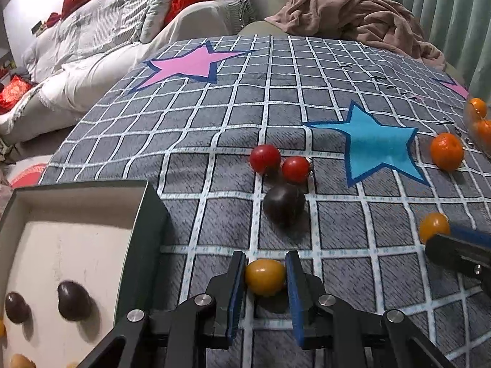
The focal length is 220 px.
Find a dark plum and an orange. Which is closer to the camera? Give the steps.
Dark plum: at (284, 204), depth ≈ 13.4 cm
Orange: at (446, 151), depth ≈ 15.7 cm
Compare the depths: 13.4 < 15.7
Answer: dark plum
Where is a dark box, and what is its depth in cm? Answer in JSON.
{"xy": [148, 221], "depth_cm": 12.2}
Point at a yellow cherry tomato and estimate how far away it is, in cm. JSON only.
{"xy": [265, 277], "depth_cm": 10.8}
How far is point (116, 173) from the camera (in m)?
0.169
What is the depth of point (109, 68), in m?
0.723
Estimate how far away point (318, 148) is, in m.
0.180
